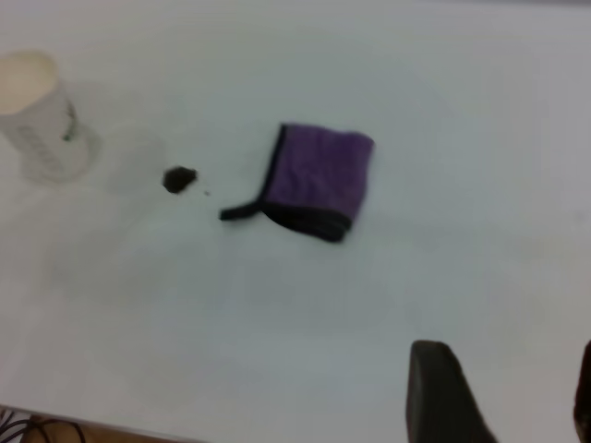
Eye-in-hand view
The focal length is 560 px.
> How much distance lies between the stain seen at x=178, y=178 and the rag seen at x=319, y=180, point to point?
15.8 cm
> Would you say the surface at x=524, y=68 sits under 97 cm away from the camera?
yes
> Let me know the depth of the rag seen at x=319, y=180.
58.6 cm
> Find the distance between the stain seen at x=178, y=178 and the camera.
62.2 cm
